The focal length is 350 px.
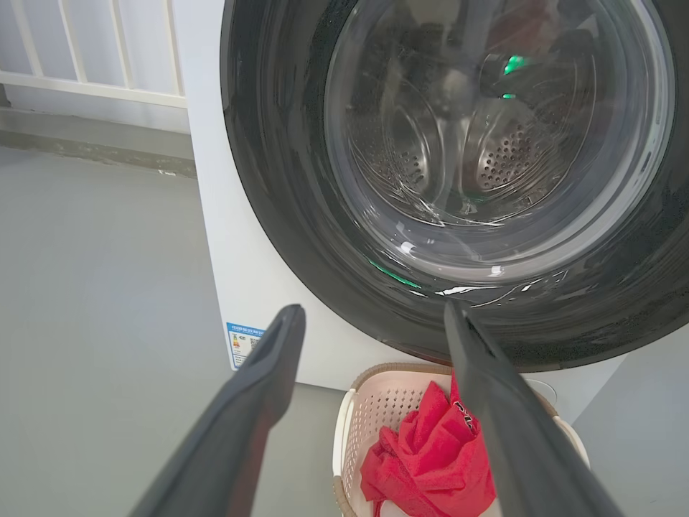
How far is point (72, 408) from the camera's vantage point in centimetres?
49.5

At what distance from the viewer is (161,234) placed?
809 mm

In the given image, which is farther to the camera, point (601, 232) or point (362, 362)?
point (362, 362)

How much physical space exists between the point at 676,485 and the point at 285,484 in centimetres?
55.6

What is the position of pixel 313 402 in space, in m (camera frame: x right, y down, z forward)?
(-0.045, 0.215, 0.536)

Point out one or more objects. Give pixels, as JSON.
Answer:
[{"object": "white railing", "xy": [77, 85]}]

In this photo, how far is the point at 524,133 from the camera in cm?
31.6

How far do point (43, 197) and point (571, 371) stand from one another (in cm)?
114.9

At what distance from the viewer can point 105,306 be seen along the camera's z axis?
0.640m

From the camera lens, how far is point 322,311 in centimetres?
46.4

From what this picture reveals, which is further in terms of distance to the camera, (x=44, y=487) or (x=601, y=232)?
(x=44, y=487)

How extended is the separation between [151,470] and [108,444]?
0.236 ft

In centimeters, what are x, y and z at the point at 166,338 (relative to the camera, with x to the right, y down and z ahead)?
(-28.7, 13.0, 60.5)

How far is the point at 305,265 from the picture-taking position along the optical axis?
39.4 cm

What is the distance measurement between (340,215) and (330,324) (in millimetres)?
171

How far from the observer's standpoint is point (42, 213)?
2.710 feet

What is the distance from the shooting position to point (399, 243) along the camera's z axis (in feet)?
1.278
